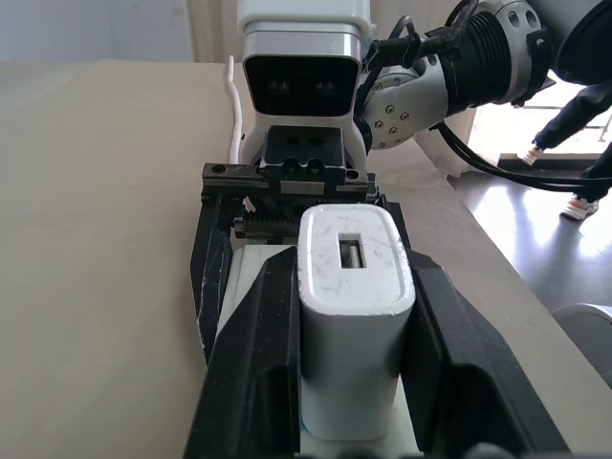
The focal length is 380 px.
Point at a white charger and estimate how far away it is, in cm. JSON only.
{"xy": [351, 315], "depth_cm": 6.7}
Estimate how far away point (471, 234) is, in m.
0.227
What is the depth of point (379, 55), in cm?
14.7
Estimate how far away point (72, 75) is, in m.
0.515
